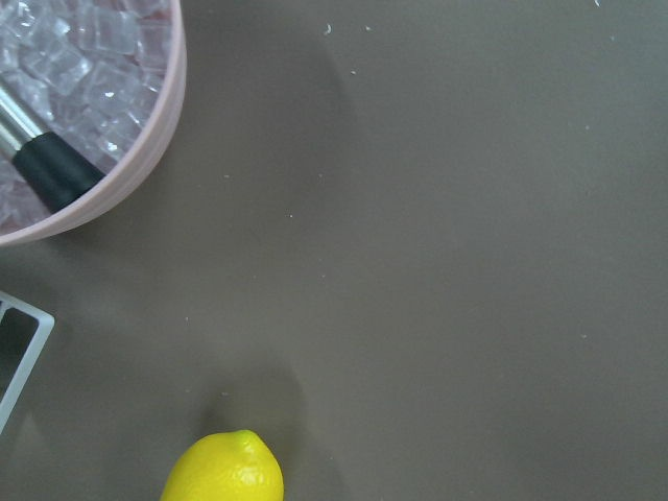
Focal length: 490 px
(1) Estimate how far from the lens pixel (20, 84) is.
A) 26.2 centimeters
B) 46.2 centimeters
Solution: A) 26.2 centimeters
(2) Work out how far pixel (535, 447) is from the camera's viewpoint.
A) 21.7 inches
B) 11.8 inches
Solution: B) 11.8 inches
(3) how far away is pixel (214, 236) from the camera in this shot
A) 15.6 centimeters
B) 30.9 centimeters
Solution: B) 30.9 centimeters
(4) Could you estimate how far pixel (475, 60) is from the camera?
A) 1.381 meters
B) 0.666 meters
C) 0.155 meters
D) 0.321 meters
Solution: D) 0.321 meters
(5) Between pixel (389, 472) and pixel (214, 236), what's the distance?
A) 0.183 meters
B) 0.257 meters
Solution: A) 0.183 meters
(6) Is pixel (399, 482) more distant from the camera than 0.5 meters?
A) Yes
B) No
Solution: B) No
